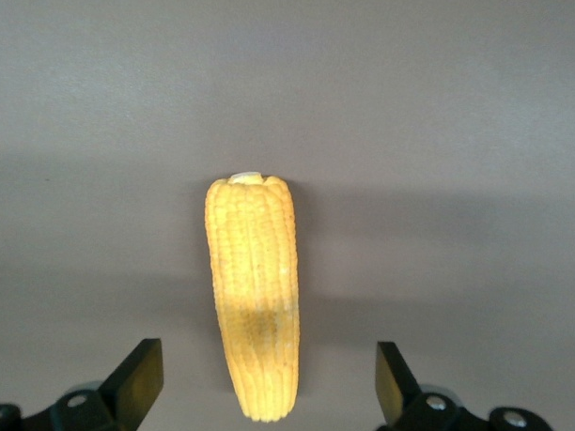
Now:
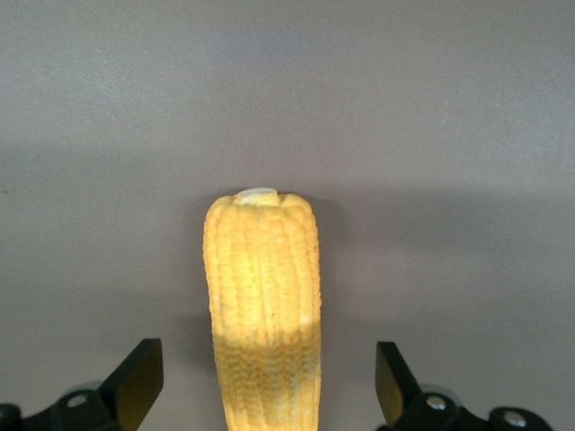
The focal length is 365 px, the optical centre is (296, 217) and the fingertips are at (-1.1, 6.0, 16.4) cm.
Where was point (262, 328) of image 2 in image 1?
[250, 276]
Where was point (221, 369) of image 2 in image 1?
[221, 313]
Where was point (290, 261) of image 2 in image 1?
[271, 225]
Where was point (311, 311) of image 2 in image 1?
[288, 265]
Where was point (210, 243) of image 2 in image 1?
[210, 213]
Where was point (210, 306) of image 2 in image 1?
[211, 263]
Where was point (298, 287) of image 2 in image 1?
[277, 246]
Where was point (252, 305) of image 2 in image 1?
[242, 259]
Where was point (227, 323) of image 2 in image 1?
[224, 274]
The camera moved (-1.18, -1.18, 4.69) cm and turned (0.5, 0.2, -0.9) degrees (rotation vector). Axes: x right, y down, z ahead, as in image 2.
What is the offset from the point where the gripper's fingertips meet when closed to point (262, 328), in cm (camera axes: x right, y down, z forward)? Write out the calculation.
Match in image 1: (250, 276)
Lens distortion: small
With the camera's turn undone = (250, 276) rotated by (-0.5, -0.2, 0.9) degrees = (248, 279)
Parallax in y = 279 − 328 = -49 px
Pixels from centre = 279 − 217 = 62 px
Depth = (focal length × move down − pixels from centre × move ahead) ÷ parallax = (365 × (-1.18) − 62 × 4.69) ÷ (-49) = (-430.7 − 290.78) ÷ (-49) = -721.48 ÷ (-49) = 14.7 cm
Right of the camera = (x − centre x) × depth ÷ focal length = (262 − 296) × 14.7 ÷ 365 = -1.4 cm
Down from the camera = (y − centre y) × depth ÷ focal length = (328 − 217) × 14.7 ÷ 365 = 4.5 cm
From the fingertips = (right, down, depth) − fingertips = (-1.4, 4.5, 14.7) − (-1.1, 6.0, 16.4) = (-0.3, -1.5, -1.7) cm
If I closed now, would that point be between the fingertips? maybe
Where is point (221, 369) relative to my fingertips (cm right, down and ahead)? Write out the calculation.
Match in image 1: (221, 313)
Lens distortion: small
With the camera's turn undone = (221, 313) rotated by (-0.5, -0.2, 0.9) degrees = (218, 315)
Parallax in y = 315 − 369 = -54 px
Pixels from centre = 315 − 217 = 98 px
Depth = (focal length × move down − pixels from centre × move ahead) ÷ parallax = (365 × (-1.18) − 98 × 4.69) ÷ (-54) = (-430.7 − 459.62) ÷ (-54) = -890.32 ÷ (-54) = 16.5 cm
Right of the camera = (x − centre x) × depth ÷ focal length = (221 − 296) × 16.5 ÷ 365 = -3.4 cm
Down from the camera = (y − centre y) × depth ÷ focal length = (369 − 217) × 16.5 ÷ 365 = 6.9 cm
From the fingertips = (right, down, depth) − fingertips = (-3.4, 6.9, 16.5) − (-1.1, 6.0, 16.4) = (-2.3, 0.9, 0.1) cm
If I closed now, would that point be between the fingertips? maybe
